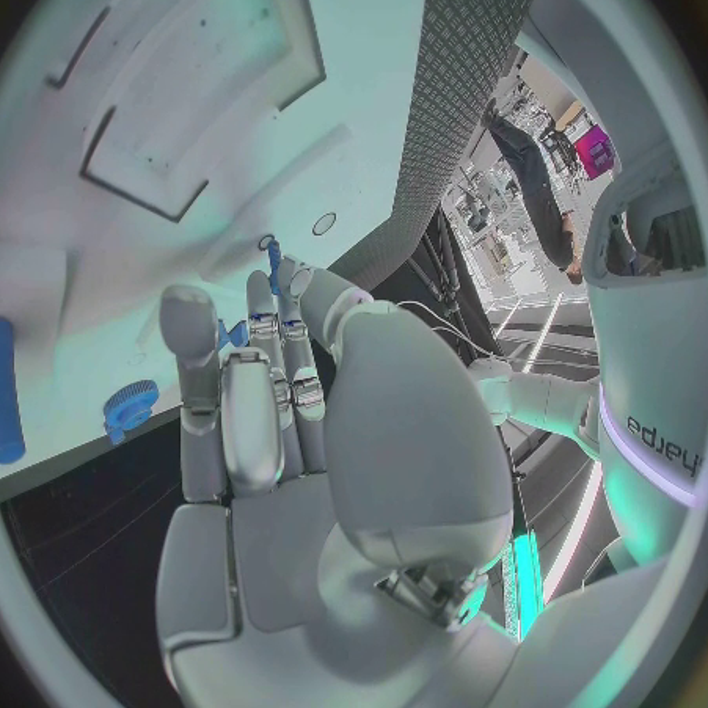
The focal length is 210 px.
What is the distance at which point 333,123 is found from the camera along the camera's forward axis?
8.3 centimetres

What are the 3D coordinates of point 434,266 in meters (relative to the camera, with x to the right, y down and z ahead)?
(0.304, -0.263, 0.743)

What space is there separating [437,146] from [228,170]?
0.197 metres

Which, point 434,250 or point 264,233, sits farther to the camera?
point 434,250

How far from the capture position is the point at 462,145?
0.178 m

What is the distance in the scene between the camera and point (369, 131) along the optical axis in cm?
10.4

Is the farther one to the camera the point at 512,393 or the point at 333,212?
the point at 512,393

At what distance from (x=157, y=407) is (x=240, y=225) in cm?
25.0

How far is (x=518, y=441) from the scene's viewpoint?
319.7 centimetres

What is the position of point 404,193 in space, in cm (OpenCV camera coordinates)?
(6.2, -15.3, 22.2)

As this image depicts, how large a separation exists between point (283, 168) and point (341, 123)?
0.123ft

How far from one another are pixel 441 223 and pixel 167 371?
727mm

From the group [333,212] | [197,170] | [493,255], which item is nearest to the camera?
[197,170]

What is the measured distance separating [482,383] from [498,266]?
4.033 m

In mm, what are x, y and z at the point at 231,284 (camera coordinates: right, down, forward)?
(-92, -41, 139)

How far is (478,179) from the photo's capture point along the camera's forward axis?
258.1cm

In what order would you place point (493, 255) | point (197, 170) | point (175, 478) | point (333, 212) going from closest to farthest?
1. point (197, 170)
2. point (333, 212)
3. point (175, 478)
4. point (493, 255)

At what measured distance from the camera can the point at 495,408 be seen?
0.412 metres

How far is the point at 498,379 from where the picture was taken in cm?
39.9

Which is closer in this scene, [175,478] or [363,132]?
[363,132]

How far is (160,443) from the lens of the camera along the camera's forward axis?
0.585 metres

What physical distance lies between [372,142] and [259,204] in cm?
8.3

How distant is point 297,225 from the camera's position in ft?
0.453
